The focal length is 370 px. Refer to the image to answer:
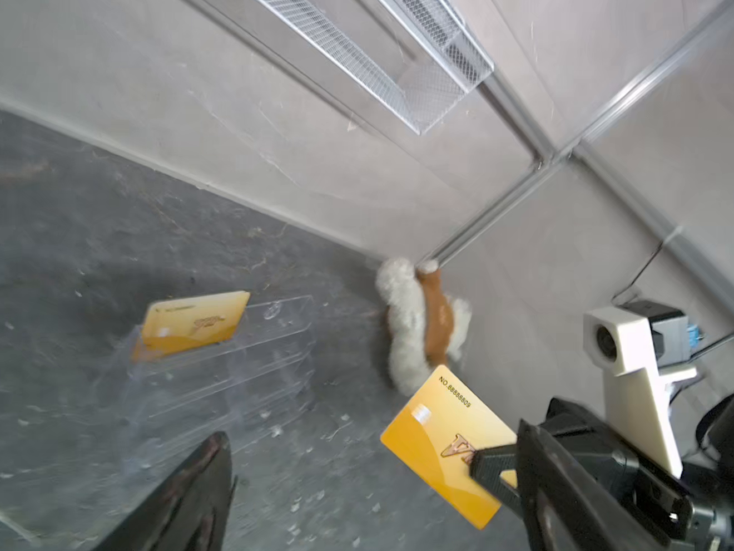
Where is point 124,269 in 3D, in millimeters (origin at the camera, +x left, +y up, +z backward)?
(267, 7, -420)

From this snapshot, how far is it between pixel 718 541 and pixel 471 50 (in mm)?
509

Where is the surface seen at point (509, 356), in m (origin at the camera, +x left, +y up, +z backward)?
(-0.317, -0.166, -0.840)

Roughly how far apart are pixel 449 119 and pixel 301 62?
0.29 meters

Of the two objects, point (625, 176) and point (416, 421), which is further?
point (625, 176)

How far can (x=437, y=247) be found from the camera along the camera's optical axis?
97.2 cm

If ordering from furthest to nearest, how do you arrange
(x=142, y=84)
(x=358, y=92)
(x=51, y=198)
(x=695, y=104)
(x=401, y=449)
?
1. (x=695, y=104)
2. (x=358, y=92)
3. (x=142, y=84)
4. (x=51, y=198)
5. (x=401, y=449)

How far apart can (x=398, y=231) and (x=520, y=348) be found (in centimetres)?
36.2

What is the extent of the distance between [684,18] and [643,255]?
17.02 inches

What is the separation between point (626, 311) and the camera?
22.1 centimetres

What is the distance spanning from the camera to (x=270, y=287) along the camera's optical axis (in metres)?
0.56

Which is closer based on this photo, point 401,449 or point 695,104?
point 401,449

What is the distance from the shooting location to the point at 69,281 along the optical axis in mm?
375

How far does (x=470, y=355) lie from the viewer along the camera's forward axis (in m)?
0.90

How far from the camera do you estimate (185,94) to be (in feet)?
1.66

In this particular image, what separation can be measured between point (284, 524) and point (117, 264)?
12.19 inches

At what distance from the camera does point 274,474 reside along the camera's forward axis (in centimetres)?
41.2

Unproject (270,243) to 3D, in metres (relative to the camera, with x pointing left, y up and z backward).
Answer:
(0.159, 0.051, -0.619)

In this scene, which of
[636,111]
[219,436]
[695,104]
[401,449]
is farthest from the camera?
[636,111]

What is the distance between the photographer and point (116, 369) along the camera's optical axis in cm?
36.3

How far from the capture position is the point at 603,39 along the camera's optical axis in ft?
2.10

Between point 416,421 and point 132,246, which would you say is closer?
point 416,421

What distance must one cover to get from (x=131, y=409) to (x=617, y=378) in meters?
0.39
